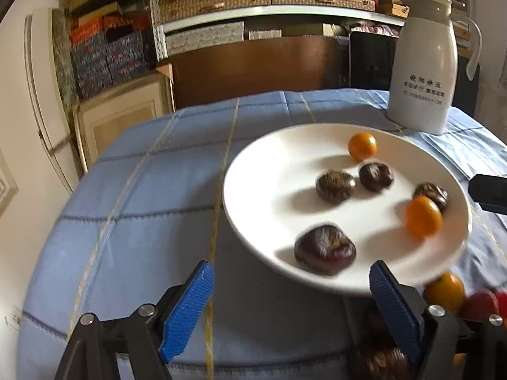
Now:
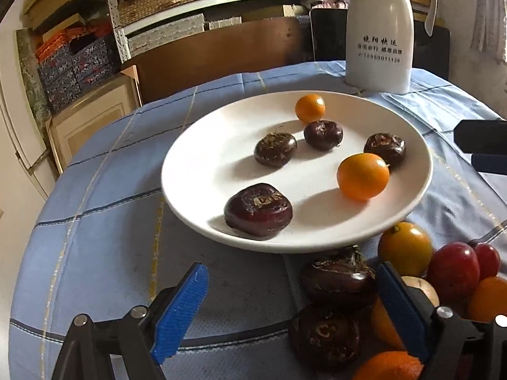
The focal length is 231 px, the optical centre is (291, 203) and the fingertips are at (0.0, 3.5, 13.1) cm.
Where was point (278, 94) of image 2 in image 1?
[330, 126]
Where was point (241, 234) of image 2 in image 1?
[308, 270]
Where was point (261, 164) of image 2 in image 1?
[323, 199]
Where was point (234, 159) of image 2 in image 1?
[292, 188]
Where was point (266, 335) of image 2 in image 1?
[326, 362]
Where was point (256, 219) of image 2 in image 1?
[328, 260]
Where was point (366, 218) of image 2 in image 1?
[413, 265]
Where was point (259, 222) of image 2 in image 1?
[331, 263]
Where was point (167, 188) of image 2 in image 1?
[230, 211]
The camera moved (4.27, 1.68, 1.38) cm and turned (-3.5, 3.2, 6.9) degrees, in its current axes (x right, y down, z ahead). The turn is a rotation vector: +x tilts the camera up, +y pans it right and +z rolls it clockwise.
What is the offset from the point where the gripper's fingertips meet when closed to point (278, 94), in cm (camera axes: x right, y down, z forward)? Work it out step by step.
In image 1: (330, 126)
Lens distortion: too large to triangulate
Estimated depth ~ 29.6 cm
Right of the camera ~ -1.8 cm
Down from the camera ~ -15.3 cm
From the fingertips = (right, down, depth) - fingertips = (-1.8, -15.3, 29.6) - (0.0, 3.5, 13.1) = (-1.8, -18.8, 16.5) cm
Would closing now pinch that exact spot? no
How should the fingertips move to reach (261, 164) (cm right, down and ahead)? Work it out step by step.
In image 1: (323, 199)
Lens distortion: small
Corrected for the turn = (323, 199) rotated by (3.5, -3.2, -6.9) degrees = (308, 182)
Parallax in x = 308 - 261 = 47 px
Pixels from centre = 308 - 291 = 17 px
Depth = (focal length * move right - pixels from centre * move ahead) / parallax = (231 * 4.27 - 17 * 1.38) / 47 = (986.37 - 23.46) / 47 = 962.91 / 47 = 20.5 cm
Right of the camera = (x - centre x) * depth / focal length = (261 - 291) * 20.5 / 231 = -2.7 cm
Down from the camera = (y - centre y) * depth / focal length = (164 - 203) * 20.5 / 231 = -3.5 cm
From the fingertips = (right, down, depth) - fingertips = (-2.7, -3.5, 20.5) - (0.0, 3.5, 13.1) = (-2.7, -7.0, 7.4) cm
Would closing now pinch that exact spot? no
